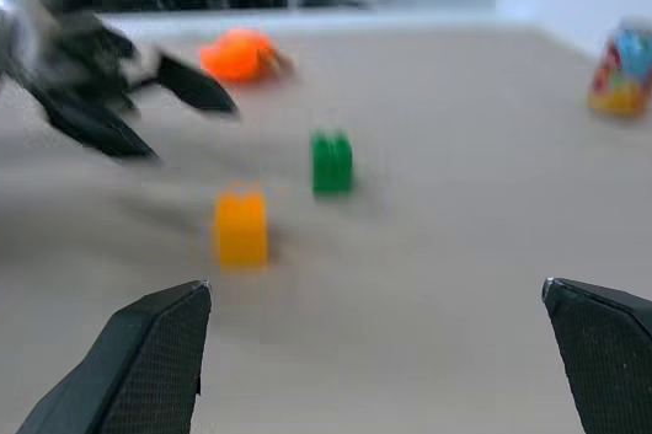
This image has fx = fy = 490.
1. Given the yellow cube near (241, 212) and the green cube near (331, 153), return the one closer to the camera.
The yellow cube.
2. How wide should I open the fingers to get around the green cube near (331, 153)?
About 29 millimeters.
